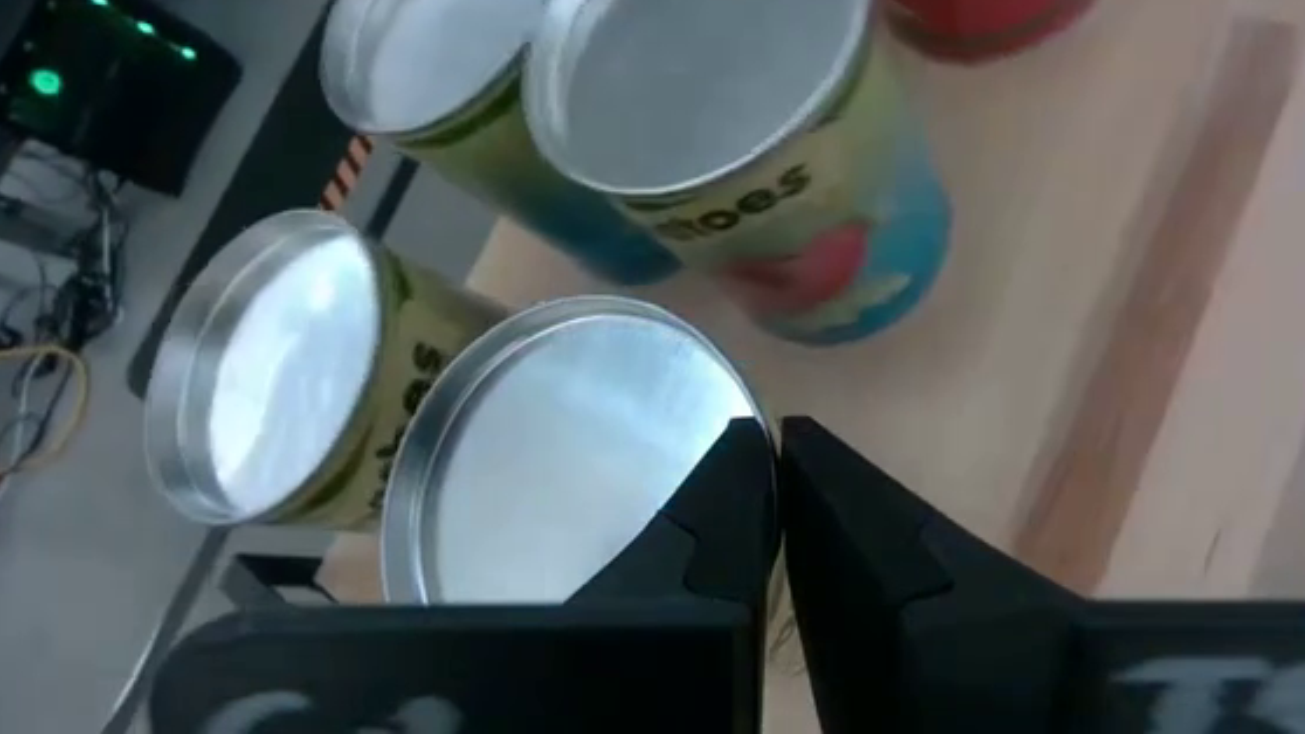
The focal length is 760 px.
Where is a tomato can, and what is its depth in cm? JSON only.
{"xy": [719, 104], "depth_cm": 12.9}
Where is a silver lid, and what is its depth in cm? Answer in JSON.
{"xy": [438, 10], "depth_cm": 17.4}
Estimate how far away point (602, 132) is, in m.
0.139
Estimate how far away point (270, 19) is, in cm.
233.2
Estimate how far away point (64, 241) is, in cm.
234.5
